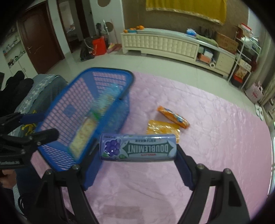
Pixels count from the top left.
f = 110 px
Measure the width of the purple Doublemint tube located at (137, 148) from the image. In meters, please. 0.028 meters
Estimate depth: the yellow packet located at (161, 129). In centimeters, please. 29.5 centimeters
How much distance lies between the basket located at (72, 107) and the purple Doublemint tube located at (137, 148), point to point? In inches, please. 10.1 inches
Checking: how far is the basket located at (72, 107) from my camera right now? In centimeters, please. 26.2 centimeters
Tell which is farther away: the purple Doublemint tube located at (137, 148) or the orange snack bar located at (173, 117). The orange snack bar
